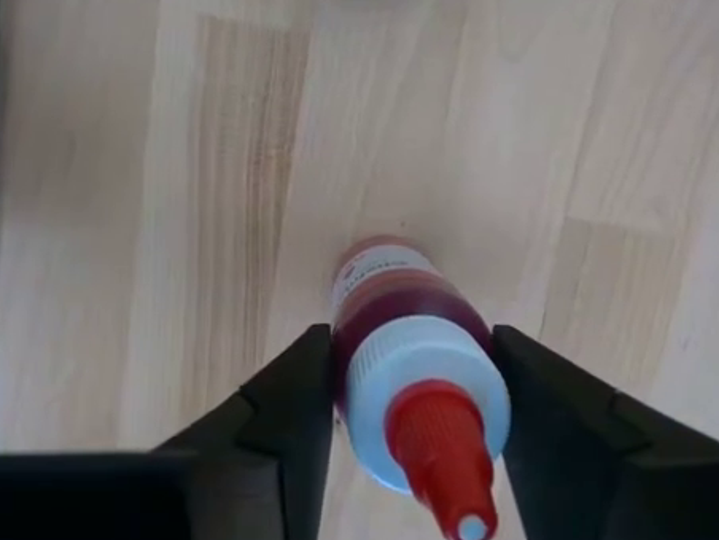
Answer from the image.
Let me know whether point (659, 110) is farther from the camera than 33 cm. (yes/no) no
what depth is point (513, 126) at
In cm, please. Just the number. 16.7
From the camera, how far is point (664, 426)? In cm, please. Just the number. 6.5
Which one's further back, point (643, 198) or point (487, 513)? point (643, 198)
